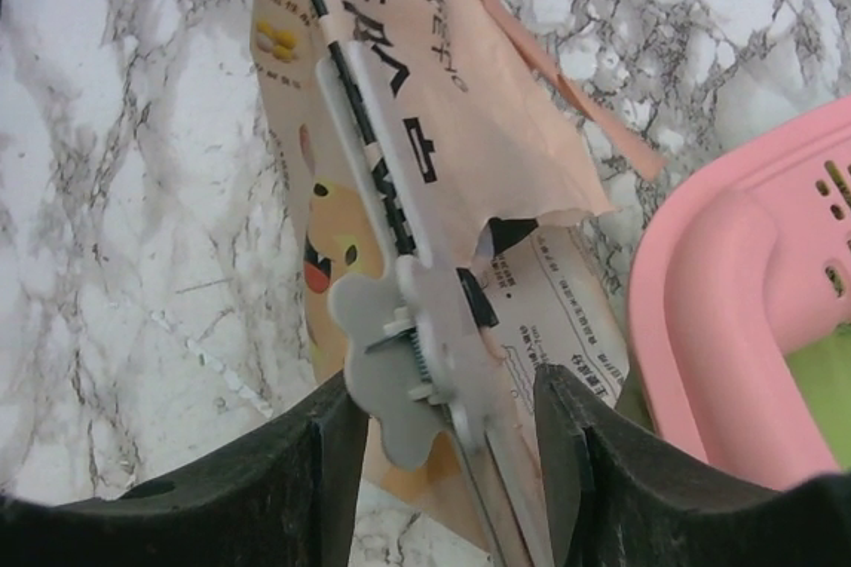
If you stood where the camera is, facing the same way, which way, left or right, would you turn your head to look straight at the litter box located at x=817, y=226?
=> right
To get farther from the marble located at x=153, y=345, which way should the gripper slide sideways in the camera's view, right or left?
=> right
